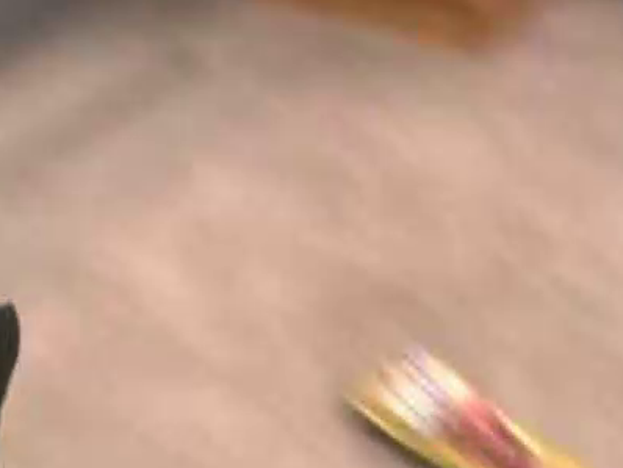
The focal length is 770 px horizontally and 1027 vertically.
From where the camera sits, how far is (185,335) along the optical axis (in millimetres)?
567

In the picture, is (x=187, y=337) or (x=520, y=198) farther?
(x=520, y=198)

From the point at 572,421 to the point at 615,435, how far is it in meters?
0.027

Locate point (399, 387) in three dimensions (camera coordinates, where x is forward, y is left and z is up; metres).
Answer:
(0.509, -0.059, -0.078)

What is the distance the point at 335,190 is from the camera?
2.417 ft

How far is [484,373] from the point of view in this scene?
21.34 inches

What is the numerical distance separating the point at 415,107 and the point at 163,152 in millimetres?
290

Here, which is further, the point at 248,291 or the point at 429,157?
the point at 429,157

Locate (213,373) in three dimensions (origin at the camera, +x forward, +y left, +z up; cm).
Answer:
(53.4, 6.9, -7.5)

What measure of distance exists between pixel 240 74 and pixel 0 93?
0.285 meters

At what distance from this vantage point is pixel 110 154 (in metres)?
0.783

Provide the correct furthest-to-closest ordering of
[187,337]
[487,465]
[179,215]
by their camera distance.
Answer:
[179,215] → [187,337] → [487,465]

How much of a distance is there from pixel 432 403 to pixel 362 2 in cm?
67.0

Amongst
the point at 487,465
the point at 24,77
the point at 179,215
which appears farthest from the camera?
the point at 24,77

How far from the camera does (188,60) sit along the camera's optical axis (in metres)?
0.985

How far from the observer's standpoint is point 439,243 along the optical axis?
67.3 centimetres

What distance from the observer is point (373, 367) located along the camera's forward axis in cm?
54.5

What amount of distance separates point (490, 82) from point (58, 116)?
50.6cm

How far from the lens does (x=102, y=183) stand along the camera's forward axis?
738 mm

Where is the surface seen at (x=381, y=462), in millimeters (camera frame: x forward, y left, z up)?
(476, -44, -109)

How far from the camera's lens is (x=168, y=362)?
54.2 centimetres

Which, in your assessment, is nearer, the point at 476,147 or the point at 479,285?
the point at 479,285

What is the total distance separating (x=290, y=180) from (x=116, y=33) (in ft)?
1.374
